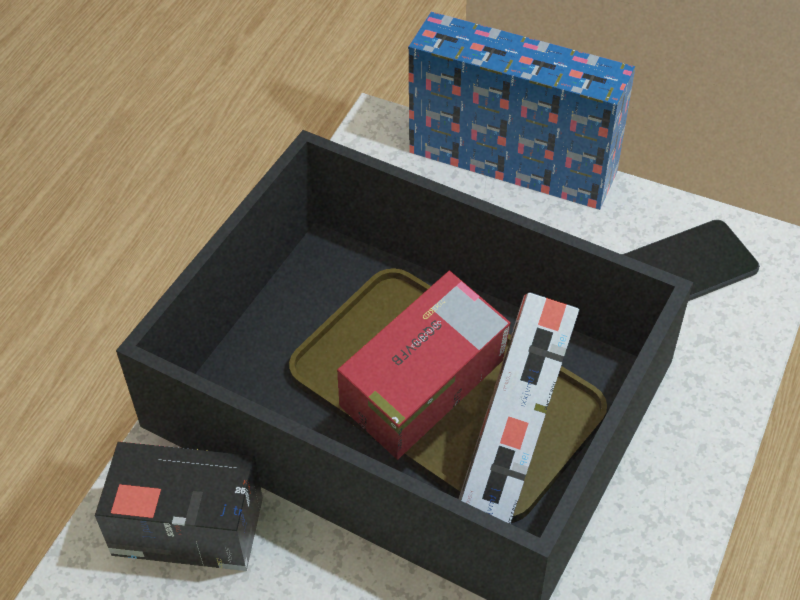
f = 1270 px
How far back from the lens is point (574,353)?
120.6 cm

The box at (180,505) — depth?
103.2 cm

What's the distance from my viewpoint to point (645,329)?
116.8 cm

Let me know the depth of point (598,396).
116.0 cm

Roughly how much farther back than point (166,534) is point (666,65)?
62.5 cm

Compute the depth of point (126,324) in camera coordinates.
213.9 cm

